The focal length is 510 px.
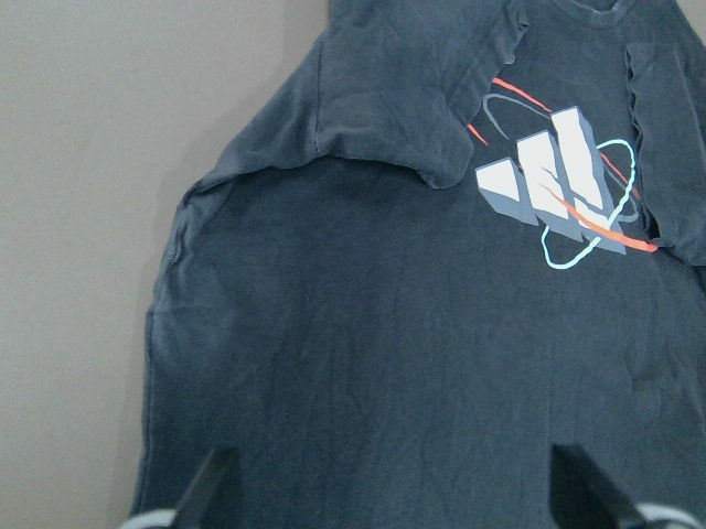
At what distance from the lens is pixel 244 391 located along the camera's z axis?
0.29 m

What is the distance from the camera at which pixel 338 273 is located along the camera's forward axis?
331 mm

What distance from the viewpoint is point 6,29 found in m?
0.28

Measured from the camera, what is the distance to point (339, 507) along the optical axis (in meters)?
0.30

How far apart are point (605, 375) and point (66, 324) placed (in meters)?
0.39

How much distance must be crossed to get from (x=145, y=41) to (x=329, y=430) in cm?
26.0

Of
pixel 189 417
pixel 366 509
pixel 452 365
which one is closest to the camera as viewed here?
pixel 189 417

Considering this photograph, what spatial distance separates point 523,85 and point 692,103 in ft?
0.85

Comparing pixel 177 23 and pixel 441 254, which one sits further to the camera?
pixel 441 254

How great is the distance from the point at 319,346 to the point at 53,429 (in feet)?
0.47

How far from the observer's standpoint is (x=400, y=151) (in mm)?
350

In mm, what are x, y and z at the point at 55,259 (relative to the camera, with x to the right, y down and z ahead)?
(-155, -4, 266)

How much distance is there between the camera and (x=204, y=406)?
277mm

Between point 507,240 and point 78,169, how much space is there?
300mm

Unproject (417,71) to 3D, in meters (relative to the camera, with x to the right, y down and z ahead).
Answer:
(0.045, -0.139, 0.364)

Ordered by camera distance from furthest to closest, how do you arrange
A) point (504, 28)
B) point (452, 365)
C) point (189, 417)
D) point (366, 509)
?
point (504, 28)
point (452, 365)
point (366, 509)
point (189, 417)

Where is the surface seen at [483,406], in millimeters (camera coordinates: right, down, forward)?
(92, 98, 361)

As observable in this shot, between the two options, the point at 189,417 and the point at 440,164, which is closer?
the point at 189,417

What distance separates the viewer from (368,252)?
1.131 feet

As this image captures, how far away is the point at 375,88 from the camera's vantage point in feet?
1.13

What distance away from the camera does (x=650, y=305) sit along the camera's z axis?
461 mm

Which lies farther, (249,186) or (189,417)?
(249,186)

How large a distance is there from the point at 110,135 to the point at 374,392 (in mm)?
219
